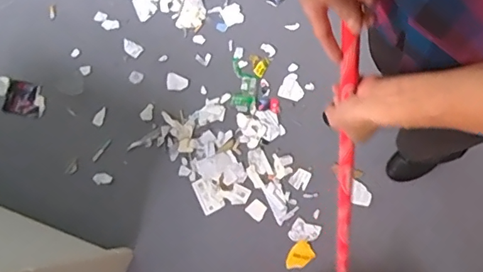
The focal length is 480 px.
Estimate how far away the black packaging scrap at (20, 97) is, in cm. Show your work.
Edge pixels: (2, 107), (38, 107)
True span: about 10.9 cm
Span in the image = 38 - 2 = 36 px
Distance = focal length * true span / span in the image = 480 * 10.9 / 36 = 145.3 cm
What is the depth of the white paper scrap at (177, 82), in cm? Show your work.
Edge pixels: (166, 81), (188, 81)
True span: about 6.8 cm
Span in the image = 188 - 166 = 22 px
Distance = focal length * true span / span in the image = 480 * 6.8 / 22 = 148.4 cm
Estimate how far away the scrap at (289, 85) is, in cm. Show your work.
Edge pixels: (295, 73), (287, 99)
True span: about 8.1 cm
Span in the image = sqrt((295 - 287)^2 + (99 - 73)^2) = 27 px
Distance = focal length * true span / span in the image = 480 * 8.1 / 27 = 144.0 cm
